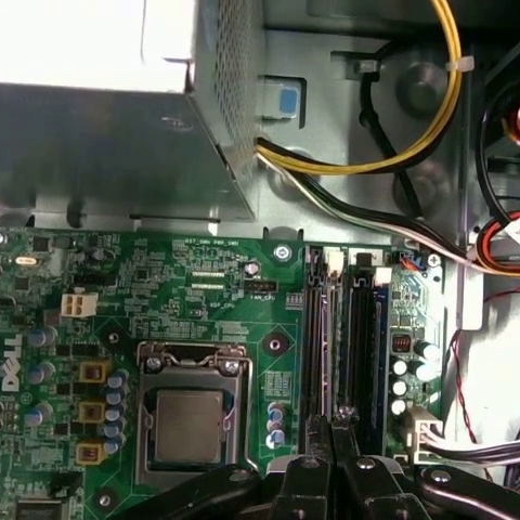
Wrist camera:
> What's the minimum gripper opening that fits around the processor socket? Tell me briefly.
For the processor socket, the width is 3.0 cm.
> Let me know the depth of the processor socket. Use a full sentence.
The distance from the camera to the processor socket is 19.4 cm.
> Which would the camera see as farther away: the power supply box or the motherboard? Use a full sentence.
In this photo, of the power supply box and the motherboard, the more distant one is the motherboard.
